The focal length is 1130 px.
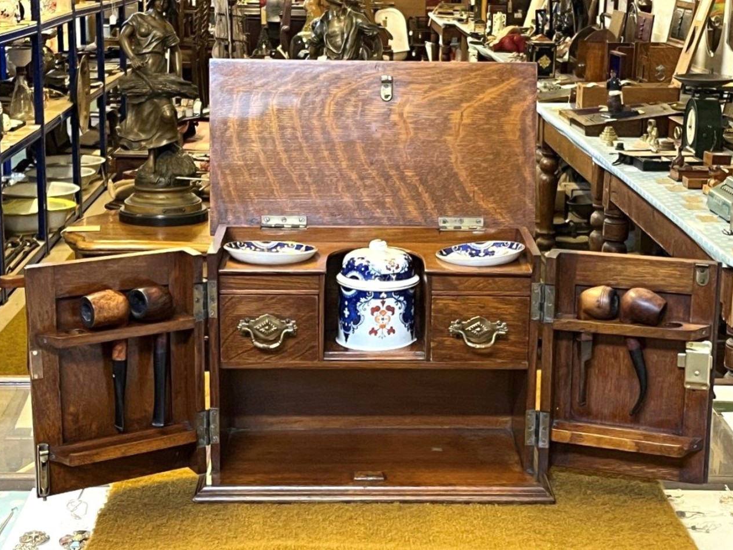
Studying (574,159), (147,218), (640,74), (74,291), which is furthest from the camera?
(640,74)

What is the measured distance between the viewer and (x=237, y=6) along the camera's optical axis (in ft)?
20.2

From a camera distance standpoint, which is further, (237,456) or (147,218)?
(147,218)

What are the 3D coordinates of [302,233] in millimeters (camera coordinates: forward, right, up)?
(1914, -108, 70)

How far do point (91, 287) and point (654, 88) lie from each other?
399 centimetres

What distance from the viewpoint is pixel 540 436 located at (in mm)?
1719

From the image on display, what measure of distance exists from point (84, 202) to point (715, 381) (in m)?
5.42

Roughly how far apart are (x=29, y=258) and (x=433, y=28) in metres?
7.81

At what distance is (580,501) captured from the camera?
174 cm

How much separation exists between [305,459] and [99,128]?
627 centimetres

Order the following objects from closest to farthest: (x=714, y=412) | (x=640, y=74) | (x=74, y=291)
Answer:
(x=74, y=291) → (x=714, y=412) → (x=640, y=74)

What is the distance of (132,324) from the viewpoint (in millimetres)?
1629

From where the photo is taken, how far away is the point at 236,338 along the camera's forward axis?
1701 mm

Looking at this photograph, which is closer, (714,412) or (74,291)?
(74,291)

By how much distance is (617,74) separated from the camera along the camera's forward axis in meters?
5.99

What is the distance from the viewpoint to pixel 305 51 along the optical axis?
3.22 metres

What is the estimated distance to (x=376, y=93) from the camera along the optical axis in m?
1.92

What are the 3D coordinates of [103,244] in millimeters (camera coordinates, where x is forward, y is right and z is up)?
(2755, -641, 73)

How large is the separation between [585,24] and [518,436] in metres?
6.68

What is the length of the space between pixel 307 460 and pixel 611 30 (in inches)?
239

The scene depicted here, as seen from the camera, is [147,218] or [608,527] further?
[147,218]

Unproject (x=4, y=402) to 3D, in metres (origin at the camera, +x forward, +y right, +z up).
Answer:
(1.98, -0.63, -0.22)

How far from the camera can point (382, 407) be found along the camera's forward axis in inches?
77.7
